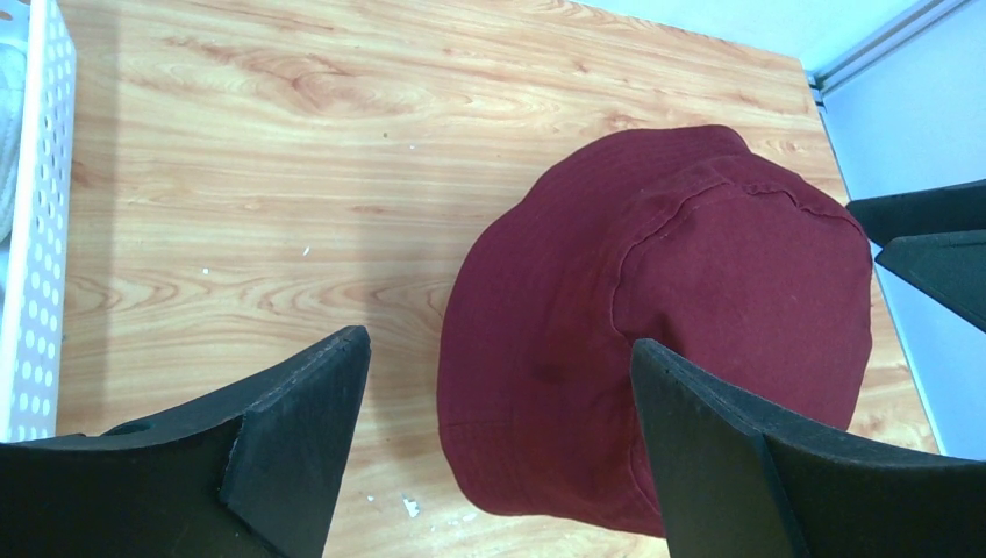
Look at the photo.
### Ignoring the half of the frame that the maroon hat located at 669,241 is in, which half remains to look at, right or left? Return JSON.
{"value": "left"}

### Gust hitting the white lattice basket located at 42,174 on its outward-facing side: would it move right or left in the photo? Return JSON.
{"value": "right"}

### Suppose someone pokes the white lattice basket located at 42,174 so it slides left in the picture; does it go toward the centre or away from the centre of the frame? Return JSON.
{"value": "away from the centre"}

